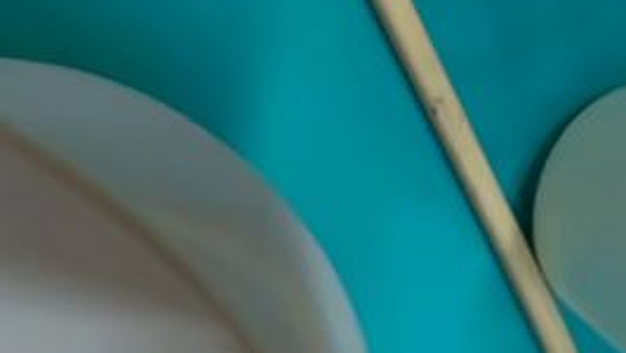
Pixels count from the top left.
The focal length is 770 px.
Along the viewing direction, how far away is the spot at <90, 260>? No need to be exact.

0.14 meters.

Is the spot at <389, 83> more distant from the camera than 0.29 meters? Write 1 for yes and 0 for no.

0

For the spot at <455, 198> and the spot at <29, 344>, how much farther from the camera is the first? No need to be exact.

0.02 meters.

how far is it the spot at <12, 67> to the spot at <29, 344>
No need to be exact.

0.05 meters.

